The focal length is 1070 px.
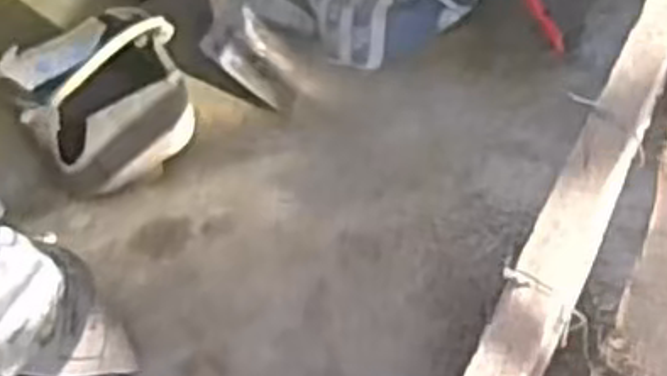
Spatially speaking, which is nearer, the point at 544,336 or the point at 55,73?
the point at 544,336

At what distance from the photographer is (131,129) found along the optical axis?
1.850m

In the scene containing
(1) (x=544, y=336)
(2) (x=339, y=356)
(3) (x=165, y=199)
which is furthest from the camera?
(3) (x=165, y=199)

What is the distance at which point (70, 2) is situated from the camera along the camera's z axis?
231.5 centimetres

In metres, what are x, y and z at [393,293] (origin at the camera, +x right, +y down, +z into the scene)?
(0.097, 0.167, 1.721)

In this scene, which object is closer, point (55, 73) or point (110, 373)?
point (110, 373)

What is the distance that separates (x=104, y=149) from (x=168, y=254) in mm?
206

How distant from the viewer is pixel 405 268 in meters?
1.754

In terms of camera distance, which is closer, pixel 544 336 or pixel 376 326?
pixel 544 336

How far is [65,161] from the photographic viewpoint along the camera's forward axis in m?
1.835

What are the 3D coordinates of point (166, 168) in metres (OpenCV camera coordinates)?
(-0.290, -0.037, 1.932)

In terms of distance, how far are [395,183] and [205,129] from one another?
0.365 m

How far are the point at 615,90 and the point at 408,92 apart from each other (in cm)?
119.1

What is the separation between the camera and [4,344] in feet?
4.989

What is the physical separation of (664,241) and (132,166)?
46.00 inches

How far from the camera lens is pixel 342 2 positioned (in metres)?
2.021

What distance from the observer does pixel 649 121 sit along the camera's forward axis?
3.063ft

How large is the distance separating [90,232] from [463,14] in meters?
0.794

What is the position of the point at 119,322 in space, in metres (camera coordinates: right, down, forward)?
(-0.335, 0.210, 1.775)

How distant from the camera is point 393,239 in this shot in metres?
1.823

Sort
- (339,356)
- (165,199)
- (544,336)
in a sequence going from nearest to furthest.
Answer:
(544,336) < (339,356) < (165,199)

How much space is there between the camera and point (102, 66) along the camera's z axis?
5.856 feet

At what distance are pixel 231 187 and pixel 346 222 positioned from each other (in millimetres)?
218
